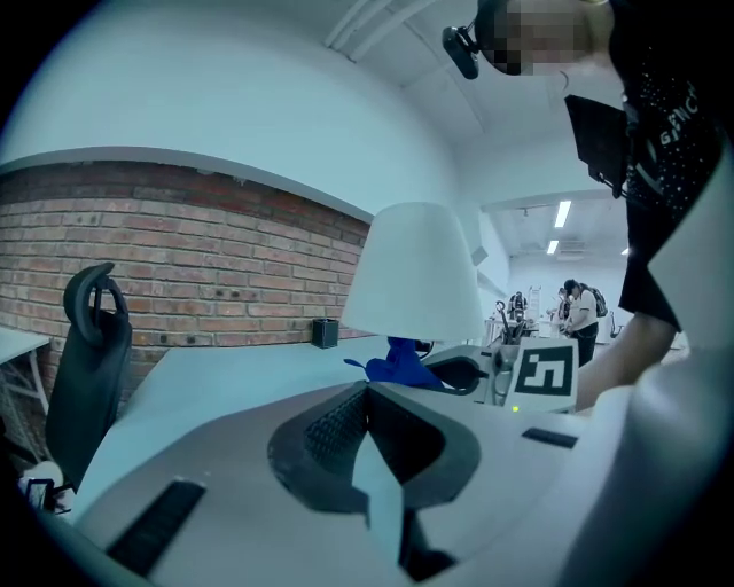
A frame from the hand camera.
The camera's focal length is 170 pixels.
[request] How much more depth does the spot at (x=492, y=268) have than the spot at (x=367, y=170)?
[reply] 2.015 m
[request] depth of the lamp shade at (x=415, y=275)
[reply] 0.183 m
[request] Looking at this photo, what's the depth of the blue cloth at (x=401, y=365)?
[reply] 0.203 m
